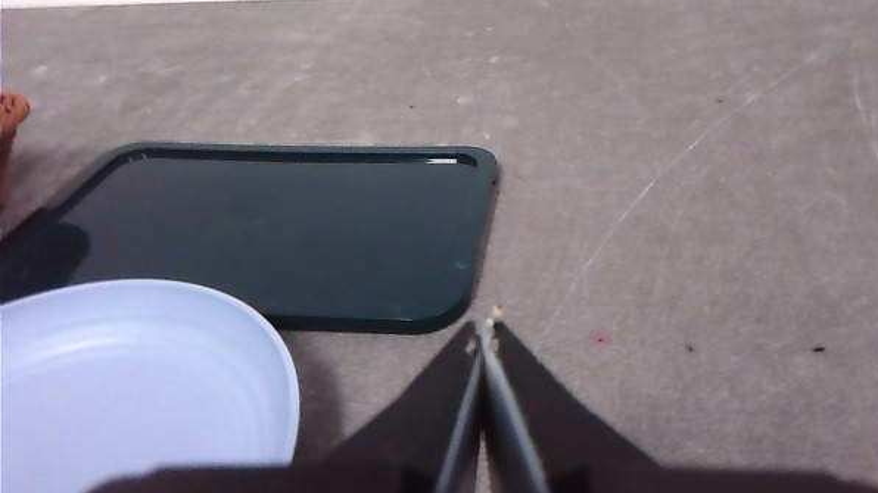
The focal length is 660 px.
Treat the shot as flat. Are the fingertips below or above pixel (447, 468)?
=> above
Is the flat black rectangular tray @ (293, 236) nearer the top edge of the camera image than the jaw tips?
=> yes
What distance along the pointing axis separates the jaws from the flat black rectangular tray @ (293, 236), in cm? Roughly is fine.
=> 23 cm
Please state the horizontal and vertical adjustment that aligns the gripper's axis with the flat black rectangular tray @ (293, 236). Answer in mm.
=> 104 mm to the left, then 73 mm down
